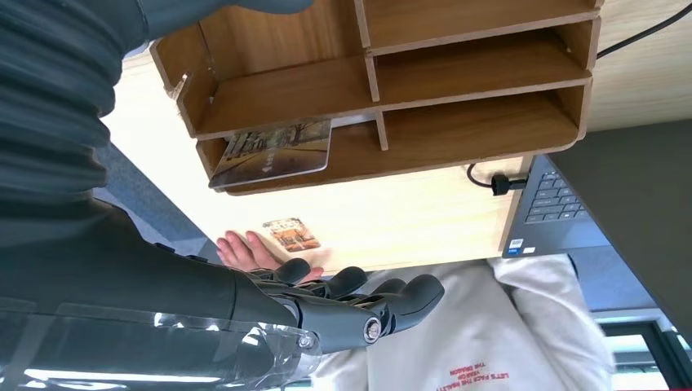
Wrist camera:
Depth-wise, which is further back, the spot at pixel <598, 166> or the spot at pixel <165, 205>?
The spot at pixel <165, 205>
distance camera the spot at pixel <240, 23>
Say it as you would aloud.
Twenty centimetres
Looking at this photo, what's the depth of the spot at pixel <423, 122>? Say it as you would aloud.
Twenty centimetres
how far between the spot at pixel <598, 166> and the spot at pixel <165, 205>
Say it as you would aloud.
One hundred seventy-five centimetres
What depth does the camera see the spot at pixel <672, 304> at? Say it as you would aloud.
Twenty centimetres
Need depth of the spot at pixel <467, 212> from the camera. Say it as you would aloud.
Forty-six centimetres
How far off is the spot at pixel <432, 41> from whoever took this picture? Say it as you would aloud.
Sixteen centimetres
